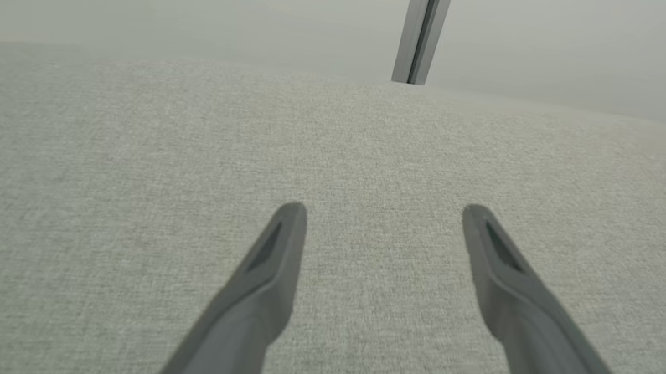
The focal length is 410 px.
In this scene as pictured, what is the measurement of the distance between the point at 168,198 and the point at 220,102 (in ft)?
0.372

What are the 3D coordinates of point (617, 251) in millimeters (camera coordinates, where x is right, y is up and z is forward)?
(175, -40, 228)

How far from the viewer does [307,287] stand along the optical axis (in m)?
0.192

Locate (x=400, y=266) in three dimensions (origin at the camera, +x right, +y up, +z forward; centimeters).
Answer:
(3.4, -4.1, 20.5)

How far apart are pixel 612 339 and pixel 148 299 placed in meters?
0.215

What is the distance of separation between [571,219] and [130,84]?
1.087ft

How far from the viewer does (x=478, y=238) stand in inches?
3.39

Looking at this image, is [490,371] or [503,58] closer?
[490,371]

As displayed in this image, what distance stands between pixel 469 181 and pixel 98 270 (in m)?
0.211

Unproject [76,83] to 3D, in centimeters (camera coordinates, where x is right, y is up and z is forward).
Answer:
(-18.5, 7.6, 32.4)

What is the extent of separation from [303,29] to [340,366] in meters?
0.591

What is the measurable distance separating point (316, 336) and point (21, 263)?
13.0 cm

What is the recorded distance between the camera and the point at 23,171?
0.238 meters

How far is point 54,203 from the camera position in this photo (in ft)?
0.724

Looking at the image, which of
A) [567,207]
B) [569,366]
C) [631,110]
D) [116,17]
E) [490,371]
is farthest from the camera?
[631,110]

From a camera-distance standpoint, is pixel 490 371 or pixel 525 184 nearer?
pixel 490 371

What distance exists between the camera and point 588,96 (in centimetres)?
72.6

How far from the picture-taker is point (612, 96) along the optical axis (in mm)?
724

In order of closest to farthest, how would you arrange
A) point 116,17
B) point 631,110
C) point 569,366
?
point 569,366 < point 116,17 < point 631,110

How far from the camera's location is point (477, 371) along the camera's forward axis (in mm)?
167

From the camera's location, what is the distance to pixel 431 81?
28.40 inches

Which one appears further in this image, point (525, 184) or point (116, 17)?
point (116, 17)

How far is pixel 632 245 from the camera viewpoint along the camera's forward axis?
0.234 m
